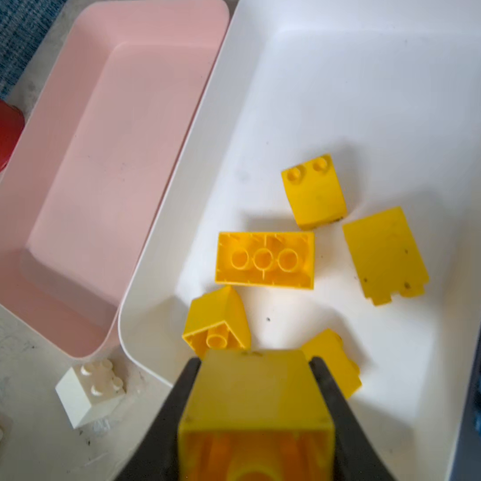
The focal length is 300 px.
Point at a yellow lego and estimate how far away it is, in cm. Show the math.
Pixel: (255, 396)
Edge pixels: (182, 415), (330, 415)
Span in pixels = 330 - 182 = 148 px
Real span ~ 3.3 cm
Distance = focal length * real span / span in pixels = 300 * 3.3 / 148 = 6.7 cm
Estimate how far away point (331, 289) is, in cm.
18.8
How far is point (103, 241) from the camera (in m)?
0.264
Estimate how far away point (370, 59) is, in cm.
21.8
